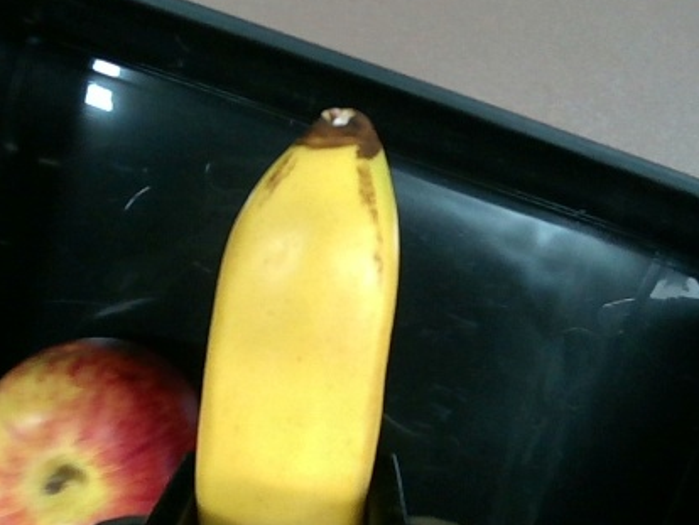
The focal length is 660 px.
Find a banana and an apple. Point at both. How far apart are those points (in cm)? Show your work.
Banana: pixel (298, 350), depth ≈ 12.7 cm
Apple: pixel (76, 443), depth ≈ 18.9 cm
Offset across the image ≈ 7.6 cm
Depth offset = 18.9 - 12.7 = 6.2 cm
Total distance = √(offset across the image² + depth offset²) = √(7.6² + 6.2²) = 9.8 cm
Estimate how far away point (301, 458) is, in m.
0.130
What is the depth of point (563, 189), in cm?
23.0
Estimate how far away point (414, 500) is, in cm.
26.7
